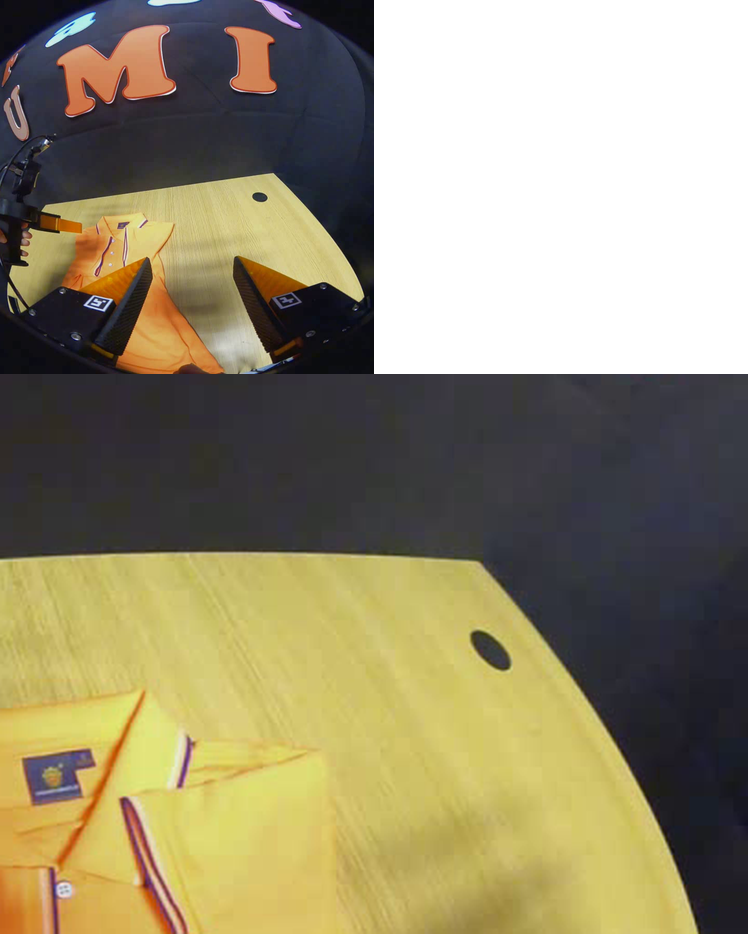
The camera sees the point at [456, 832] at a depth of 17 in.
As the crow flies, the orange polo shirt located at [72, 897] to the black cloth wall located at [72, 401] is 12 in.
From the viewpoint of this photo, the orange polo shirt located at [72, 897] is 9 in away.
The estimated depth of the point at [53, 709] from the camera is 12 in.
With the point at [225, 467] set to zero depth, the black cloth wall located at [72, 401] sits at -4 in.
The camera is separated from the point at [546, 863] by 18 in.
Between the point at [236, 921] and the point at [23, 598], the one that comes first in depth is the point at [236, 921].
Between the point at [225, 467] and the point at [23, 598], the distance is 7 in.
